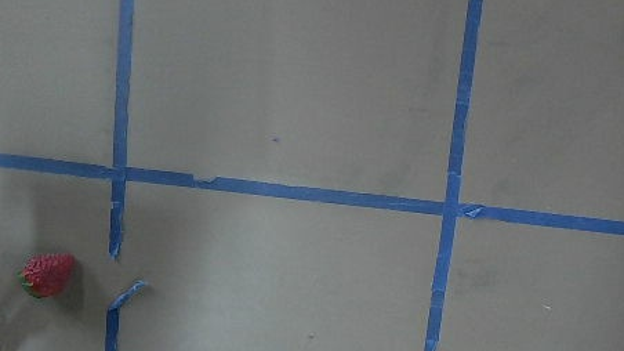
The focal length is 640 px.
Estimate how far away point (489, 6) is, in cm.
44.7
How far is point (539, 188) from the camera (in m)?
0.47
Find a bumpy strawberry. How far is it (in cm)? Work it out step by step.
Location: (44, 277)
Edges: (44, 254), (51, 295)
Apparent size = √((51 - 44)² + (295 - 254)²) = 42 px
Physical size ≈ 3.0 cm
Depth = focal length · physical size / apparent size = 640 · 3.0 / 42 = 45.7 cm
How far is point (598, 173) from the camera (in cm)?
46.8
